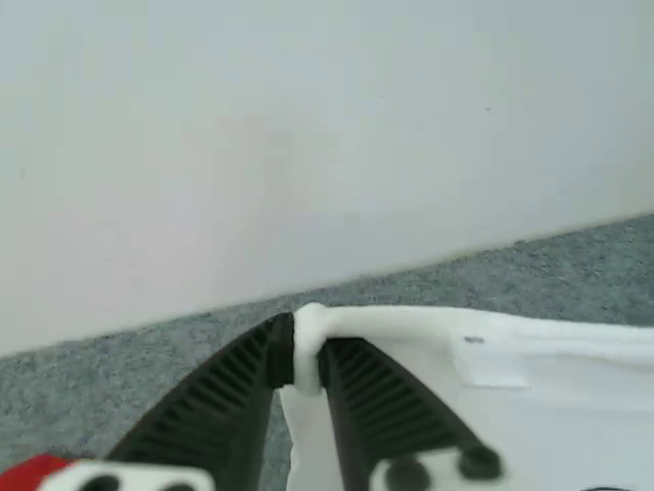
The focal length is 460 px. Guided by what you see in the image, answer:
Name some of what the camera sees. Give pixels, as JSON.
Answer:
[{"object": "white wall", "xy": [308, 134]}, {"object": "white shirt", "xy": [511, 410]}]

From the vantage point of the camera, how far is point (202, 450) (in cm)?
8.4

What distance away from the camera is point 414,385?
0.099m

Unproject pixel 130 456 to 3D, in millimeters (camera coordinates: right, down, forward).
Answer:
(-33, 38, 82)

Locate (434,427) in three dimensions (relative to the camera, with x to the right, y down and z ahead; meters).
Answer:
(0.022, 0.035, 0.088)

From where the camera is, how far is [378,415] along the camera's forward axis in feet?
0.304

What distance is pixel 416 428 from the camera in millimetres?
88

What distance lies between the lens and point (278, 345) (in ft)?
0.388

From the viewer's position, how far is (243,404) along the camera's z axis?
96 mm

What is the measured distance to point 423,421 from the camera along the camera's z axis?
0.293 ft

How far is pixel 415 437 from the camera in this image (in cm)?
8.6
